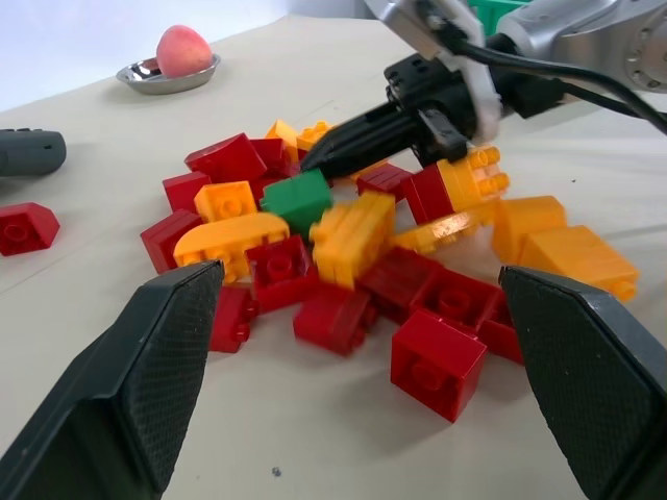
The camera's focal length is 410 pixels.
the spot at [27, 133] distance to camera: 356 mm.
camera range to the spot at [607, 367]: 65 mm.
depth of the spot at [409, 308]: 192 mm.
distance from camera to the spot at [178, 313]: 73 mm.
distance from camera to the spot at [384, 382]: 186 mm.
